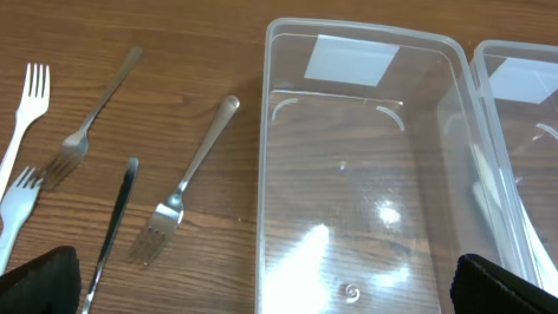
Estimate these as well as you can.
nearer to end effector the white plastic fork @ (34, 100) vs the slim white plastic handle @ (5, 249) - the slim white plastic handle
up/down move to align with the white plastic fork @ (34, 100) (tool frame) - 6.9 cm down
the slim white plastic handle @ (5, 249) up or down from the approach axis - down
